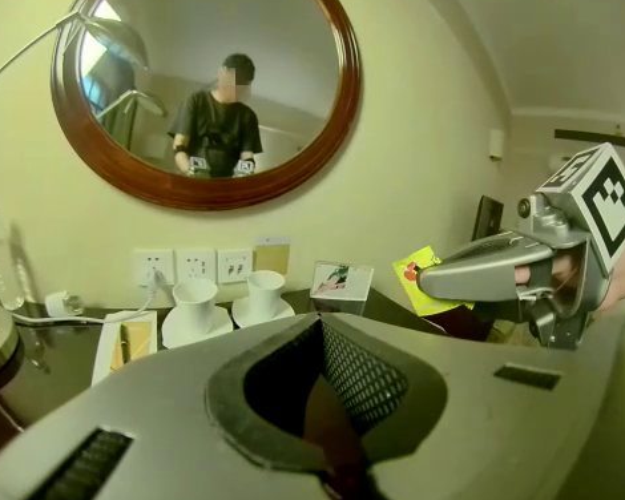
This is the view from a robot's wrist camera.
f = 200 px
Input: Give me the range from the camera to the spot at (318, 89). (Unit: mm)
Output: 430 millimetres
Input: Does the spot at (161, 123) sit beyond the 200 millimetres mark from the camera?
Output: Yes
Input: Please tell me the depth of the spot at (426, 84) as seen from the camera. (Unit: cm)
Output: 65 centimetres
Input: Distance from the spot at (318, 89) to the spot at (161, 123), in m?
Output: 0.40 metres
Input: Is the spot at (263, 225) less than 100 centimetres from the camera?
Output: Yes
